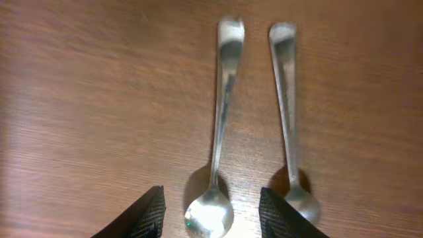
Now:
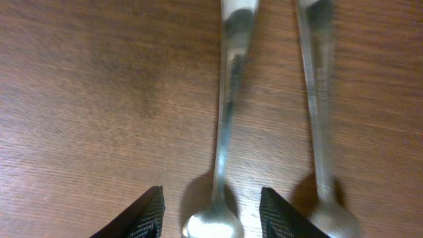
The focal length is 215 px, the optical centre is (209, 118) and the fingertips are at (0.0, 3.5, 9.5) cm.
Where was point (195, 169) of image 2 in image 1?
[196, 163]
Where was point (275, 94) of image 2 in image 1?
[256, 107]
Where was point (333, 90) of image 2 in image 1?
[298, 106]
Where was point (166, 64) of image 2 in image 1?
[177, 84]
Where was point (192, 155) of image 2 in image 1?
[195, 152]
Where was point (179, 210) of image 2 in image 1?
[183, 196]
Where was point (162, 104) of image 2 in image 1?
[172, 114]
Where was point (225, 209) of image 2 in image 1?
[219, 193]
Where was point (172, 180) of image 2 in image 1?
[178, 172]
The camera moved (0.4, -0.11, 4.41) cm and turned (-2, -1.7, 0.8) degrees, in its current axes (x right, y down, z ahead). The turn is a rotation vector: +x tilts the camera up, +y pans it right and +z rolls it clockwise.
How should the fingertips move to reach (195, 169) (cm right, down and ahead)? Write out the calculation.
Match in image 1: (196, 163)
Lens distortion: small
Corrected for the turn = (196, 163) rotated by (2, 1.7, -0.8) degrees = (203, 155)
Shift in y = 155 - 169 = -14 px
Pixels from centre = 155 - 118 = 37 px
Depth = (focal length · move down - pixels from centre · move ahead) / shift = (215 · (-0.11) - 37 · 4.41) / (-14) = (-23.65 - 163.17) / (-14) = -186.82 / (-14) = 13.3 cm
Right of the camera = (x - centre x) · depth / focal length = (195 - 209) · 13.3 / 215 = -0.9 cm
Down from the camera = (y - centre y) · depth / focal length = (169 - 118) · 13.3 / 215 = 3.2 cm
From the fingertips = (right, down, depth) - fingertips = (-0.9, 3.2, 13.3) - (0.0, 3.5, 9.5) = (-0.9, -0.3, 3.8) cm
Is that point where the fingertips would close? no
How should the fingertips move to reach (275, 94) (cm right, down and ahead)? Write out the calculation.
Match in image 1: (256, 107)
Lens distortion: small
Corrected for the turn = (256, 107) rotated by (2, 1.7, -0.8) degrees = (263, 99)
Shift in x = 263 - 275 = -12 px
Pixels from centre = 263 - 209 = 54 px
Depth = (focal length · move right - pixels from centre · move ahead) / shift = (215 · 0.4 - 54 · 4.41) / (-12) = (86 - 238.14) / (-12) = -152.14 / (-12) = 12.7 cm
Right of the camera = (x - centre x) · depth / focal length = (275 - 209) · 12.7 / 215 = 3.9 cm
Down from the camera = (y - centre y) · depth / focal length = (94 - 118) · 12.7 / 215 = -1.4 cm
From the fingertips = (right, down, depth) - fingertips = (3.9, -1.4, 12.7) - (0.0, 3.5, 9.5) = (3.9, -4.9, 3.2) cm
Is that point where the fingertips would close? no
